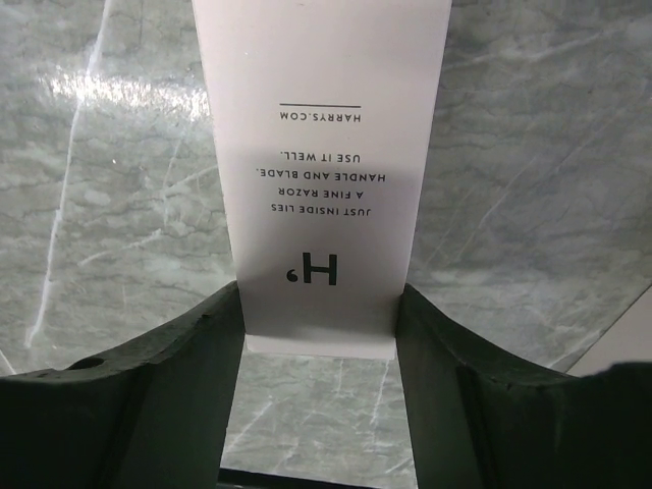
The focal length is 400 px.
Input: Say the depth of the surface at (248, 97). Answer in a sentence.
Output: Measured from the camera, the surface at (248, 97) is 9.7 centimeters away.
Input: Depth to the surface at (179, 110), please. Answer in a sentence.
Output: The camera is separated from the surface at (179, 110) by 13.4 centimeters.
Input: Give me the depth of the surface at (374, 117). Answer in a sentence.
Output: The estimated depth of the surface at (374, 117) from the camera is 9.8 centimeters.
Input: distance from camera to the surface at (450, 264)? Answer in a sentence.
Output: The surface at (450, 264) lies at roughly 16.4 centimeters from the camera.
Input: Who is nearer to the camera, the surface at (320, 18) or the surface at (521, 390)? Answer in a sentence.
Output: Of the surface at (320, 18) and the surface at (521, 390), the shallower in depth is the surface at (521, 390).
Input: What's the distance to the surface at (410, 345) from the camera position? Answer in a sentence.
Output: The distance from the camera to the surface at (410, 345) comes out to 11.4 centimeters.
